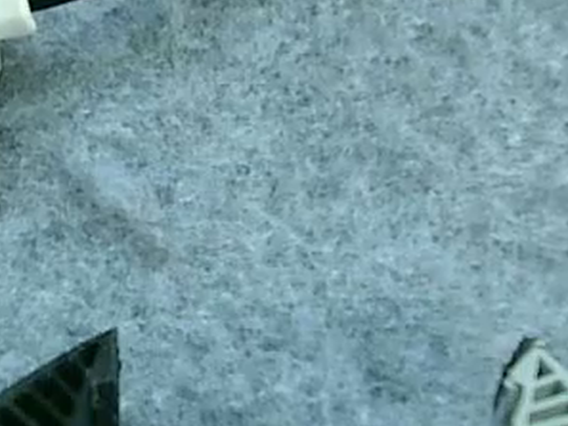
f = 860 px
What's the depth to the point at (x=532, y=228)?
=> 0.189 m
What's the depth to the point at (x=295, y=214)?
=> 0.187 m
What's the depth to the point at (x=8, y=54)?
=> 0.186 m
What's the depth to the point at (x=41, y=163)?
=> 0.184 m
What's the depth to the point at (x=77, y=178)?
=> 0.184 m
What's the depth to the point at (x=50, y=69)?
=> 0.186 m
